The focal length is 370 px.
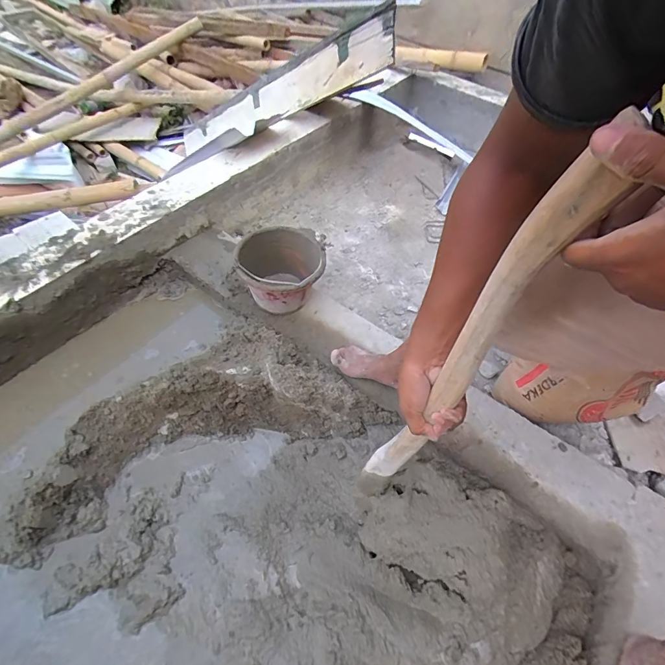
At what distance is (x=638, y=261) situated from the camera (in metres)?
0.211

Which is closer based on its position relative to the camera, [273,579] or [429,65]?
[273,579]

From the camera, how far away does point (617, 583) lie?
74.6 cm

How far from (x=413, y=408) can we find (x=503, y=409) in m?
0.618

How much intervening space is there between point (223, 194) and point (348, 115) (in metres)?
0.761

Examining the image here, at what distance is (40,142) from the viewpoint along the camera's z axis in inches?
82.83

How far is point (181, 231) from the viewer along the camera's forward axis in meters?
1.206

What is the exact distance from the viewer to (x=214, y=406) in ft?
3.009

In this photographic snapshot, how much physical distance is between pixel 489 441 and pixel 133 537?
0.832 m

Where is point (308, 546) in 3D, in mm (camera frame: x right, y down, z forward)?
(-53, 464, 801)

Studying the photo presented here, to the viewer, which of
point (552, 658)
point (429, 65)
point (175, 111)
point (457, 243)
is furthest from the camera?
point (175, 111)

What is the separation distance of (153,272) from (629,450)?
4.817 ft

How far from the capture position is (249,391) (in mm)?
906

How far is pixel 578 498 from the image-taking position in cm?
83.9

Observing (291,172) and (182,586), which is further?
(291,172)

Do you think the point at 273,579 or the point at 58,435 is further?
the point at 58,435

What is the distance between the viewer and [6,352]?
95.7cm

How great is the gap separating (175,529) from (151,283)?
746 millimetres

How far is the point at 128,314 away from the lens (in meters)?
1.158

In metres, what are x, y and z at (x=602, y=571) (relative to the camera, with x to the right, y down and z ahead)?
(0.575, 0.509, 0.788)

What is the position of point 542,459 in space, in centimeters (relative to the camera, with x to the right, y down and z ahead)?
(50.3, 30.3, 88.4)

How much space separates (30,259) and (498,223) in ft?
3.790

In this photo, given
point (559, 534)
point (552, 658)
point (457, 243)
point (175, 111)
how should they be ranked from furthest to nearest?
point (175, 111) > point (559, 534) > point (552, 658) > point (457, 243)
